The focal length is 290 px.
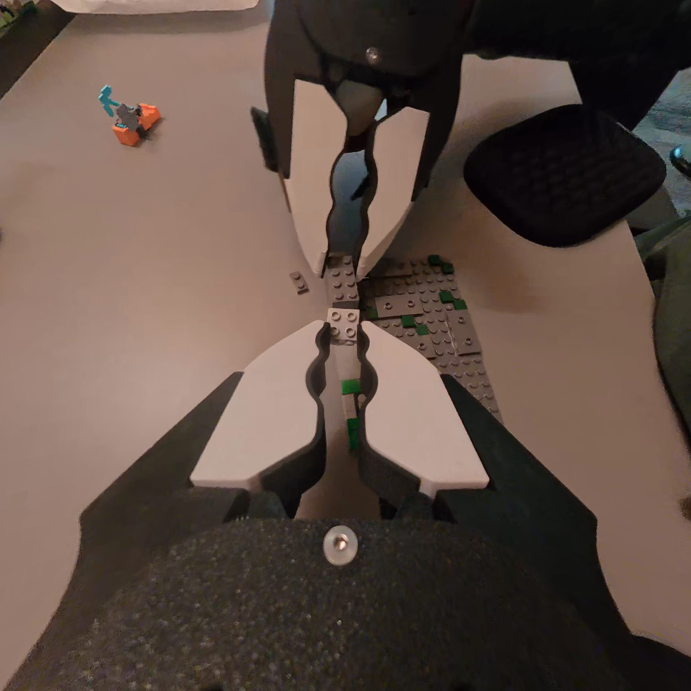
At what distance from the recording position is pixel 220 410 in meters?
0.079

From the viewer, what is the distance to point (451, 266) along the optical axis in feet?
0.725

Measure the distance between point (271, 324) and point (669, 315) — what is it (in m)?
0.288

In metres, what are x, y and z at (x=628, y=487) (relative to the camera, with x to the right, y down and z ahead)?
(0.167, 0.084, 0.171)

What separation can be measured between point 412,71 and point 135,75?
1.038 feet

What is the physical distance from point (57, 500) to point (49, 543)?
0.062ft

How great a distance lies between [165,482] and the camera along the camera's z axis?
6.2cm

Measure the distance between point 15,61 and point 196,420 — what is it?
45.5 centimetres

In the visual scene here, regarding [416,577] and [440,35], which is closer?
[416,577]

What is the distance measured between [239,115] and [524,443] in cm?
36.2

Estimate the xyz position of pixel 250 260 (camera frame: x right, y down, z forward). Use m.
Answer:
(-0.070, -0.063, 0.214)

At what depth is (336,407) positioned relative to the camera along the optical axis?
0.177 m

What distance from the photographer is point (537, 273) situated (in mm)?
228

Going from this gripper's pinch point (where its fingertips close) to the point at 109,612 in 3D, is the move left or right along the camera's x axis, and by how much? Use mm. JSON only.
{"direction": "left", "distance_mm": 32}

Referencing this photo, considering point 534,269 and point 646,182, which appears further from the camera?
point 646,182

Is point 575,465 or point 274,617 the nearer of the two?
point 274,617

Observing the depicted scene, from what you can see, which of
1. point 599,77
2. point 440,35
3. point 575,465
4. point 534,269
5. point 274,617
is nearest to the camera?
point 274,617

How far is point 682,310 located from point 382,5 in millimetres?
269

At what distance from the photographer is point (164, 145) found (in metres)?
0.252

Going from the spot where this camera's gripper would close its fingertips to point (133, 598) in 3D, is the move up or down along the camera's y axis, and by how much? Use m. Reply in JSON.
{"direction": "down", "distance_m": 0.046}

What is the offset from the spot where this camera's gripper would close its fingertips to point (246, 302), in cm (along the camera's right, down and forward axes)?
(-6.7, -2.1, 5.7)

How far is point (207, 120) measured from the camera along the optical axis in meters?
0.269

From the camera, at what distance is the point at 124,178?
23.5 cm

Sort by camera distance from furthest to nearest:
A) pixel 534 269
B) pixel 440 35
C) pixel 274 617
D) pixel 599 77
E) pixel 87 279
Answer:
pixel 599 77 → pixel 534 269 → pixel 87 279 → pixel 440 35 → pixel 274 617

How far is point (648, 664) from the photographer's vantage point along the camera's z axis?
0.129 meters

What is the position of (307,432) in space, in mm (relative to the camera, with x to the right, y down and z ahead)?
(-10, 22, 74)

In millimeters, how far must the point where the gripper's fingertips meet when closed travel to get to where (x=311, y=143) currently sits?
93
